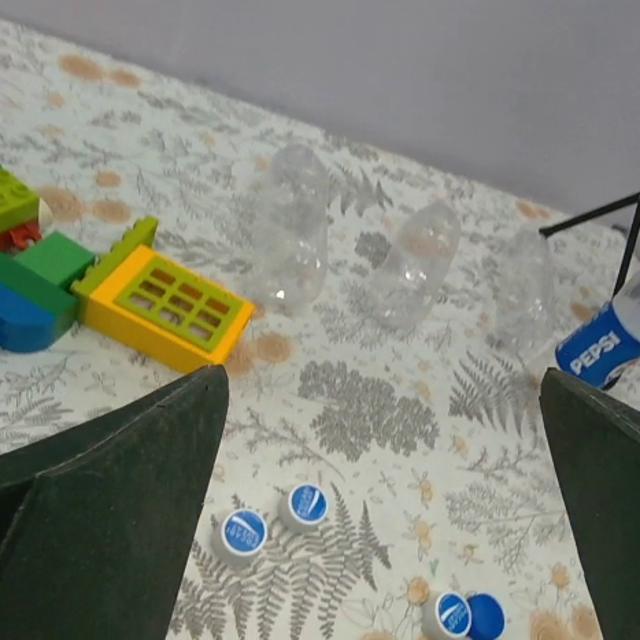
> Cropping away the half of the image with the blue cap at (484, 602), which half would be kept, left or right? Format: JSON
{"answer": "left"}
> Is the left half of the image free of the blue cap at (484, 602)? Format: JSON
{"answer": "yes"}
